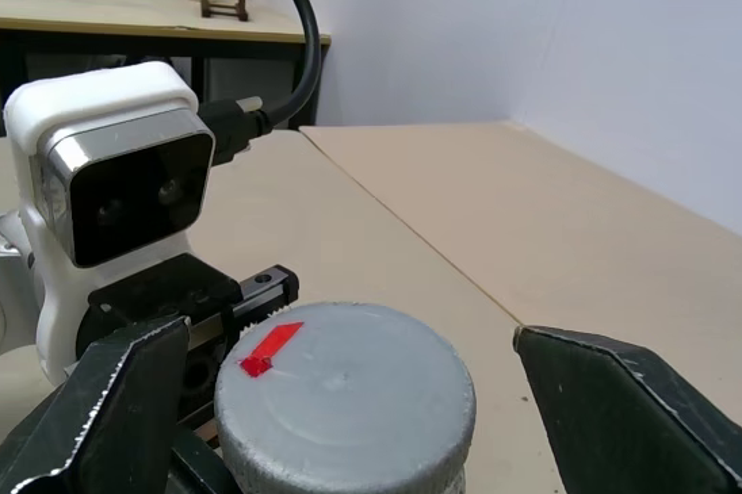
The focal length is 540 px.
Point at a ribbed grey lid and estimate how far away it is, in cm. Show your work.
Position in the image: (352, 432)
Endpoints: (217, 414), (474, 414)
Apparent span = 474 − 217 = 257 px
Real span ≈ 4.7 cm
Distance = focal length × real span ÷ apparent span = 540 × 4.7 ÷ 257 = 9.9 cm
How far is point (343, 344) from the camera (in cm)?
10.8
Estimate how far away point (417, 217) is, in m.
0.549
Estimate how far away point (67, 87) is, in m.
0.127
